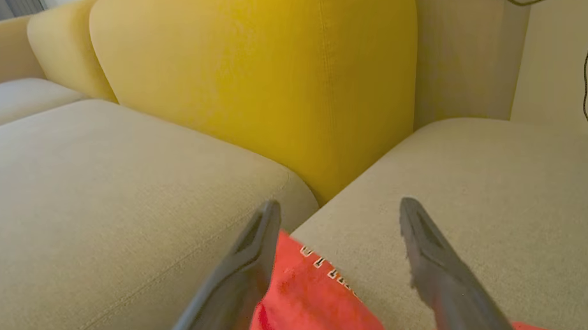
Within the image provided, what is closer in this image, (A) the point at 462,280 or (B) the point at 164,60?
(A) the point at 462,280

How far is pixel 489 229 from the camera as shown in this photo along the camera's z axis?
28.8cm

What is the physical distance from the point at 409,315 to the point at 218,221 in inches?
12.37

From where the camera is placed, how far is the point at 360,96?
548mm

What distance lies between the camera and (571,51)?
626 mm

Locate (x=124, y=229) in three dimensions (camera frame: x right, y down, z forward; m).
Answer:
(-0.231, 0.089, 0.456)

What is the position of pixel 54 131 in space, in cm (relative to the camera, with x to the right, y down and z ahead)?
(-64.2, -8.9, 92.0)

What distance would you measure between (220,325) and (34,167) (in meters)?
0.83

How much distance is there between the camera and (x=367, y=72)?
1.776 feet

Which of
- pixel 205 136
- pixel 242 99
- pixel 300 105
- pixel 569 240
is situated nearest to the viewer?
pixel 569 240

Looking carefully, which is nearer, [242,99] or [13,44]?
[242,99]

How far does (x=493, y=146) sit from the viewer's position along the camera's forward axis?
17.20 inches

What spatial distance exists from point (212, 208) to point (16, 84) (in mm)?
1949

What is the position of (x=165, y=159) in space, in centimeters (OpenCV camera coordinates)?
(-24.5, -1.0, 64.2)

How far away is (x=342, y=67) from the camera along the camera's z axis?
50.4cm

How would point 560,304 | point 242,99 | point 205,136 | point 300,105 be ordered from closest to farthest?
point 560,304 → point 300,105 → point 242,99 → point 205,136

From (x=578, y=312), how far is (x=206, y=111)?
76.7 cm

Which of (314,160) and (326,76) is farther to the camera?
(314,160)

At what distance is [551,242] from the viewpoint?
0.26m

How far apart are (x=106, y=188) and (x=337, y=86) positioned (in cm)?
42.5

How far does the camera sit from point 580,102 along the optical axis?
0.65 metres

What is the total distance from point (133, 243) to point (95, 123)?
2.110 feet

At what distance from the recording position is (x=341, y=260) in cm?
29.9
